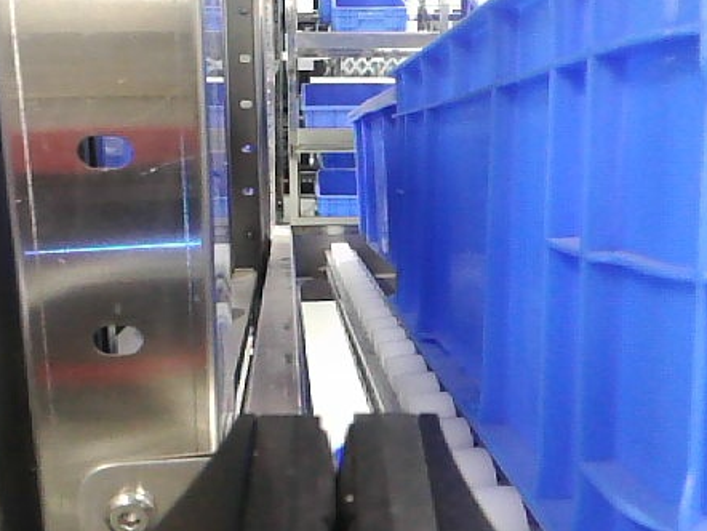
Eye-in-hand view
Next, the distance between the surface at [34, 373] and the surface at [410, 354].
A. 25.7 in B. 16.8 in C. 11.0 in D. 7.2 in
C
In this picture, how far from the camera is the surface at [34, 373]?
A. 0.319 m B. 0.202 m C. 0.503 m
B
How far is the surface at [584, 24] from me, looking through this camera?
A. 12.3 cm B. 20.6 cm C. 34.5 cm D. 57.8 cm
B
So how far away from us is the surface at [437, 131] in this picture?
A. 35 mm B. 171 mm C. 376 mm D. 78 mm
C
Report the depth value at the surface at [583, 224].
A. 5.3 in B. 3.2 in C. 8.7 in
C
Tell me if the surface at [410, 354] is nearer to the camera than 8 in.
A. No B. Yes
A
